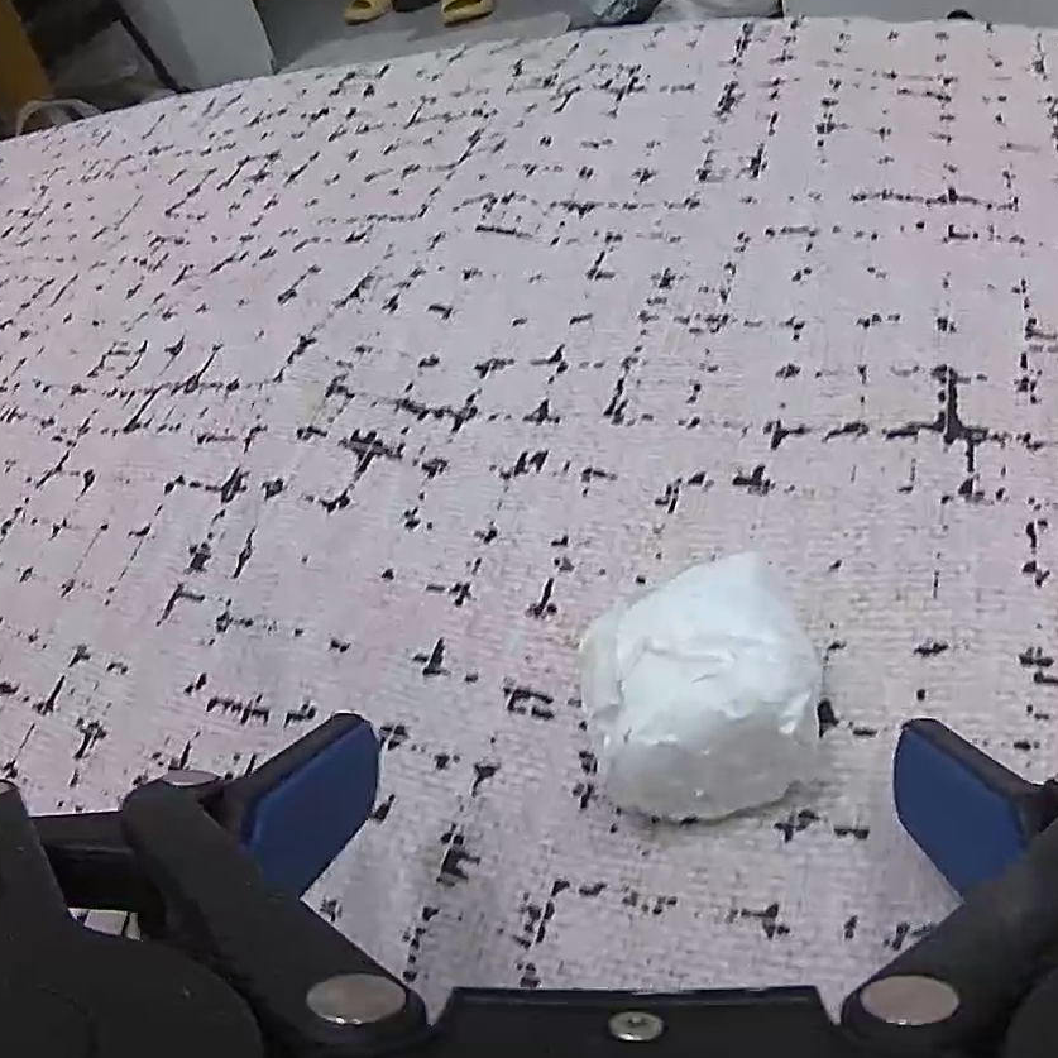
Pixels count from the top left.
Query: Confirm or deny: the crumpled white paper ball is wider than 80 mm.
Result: No
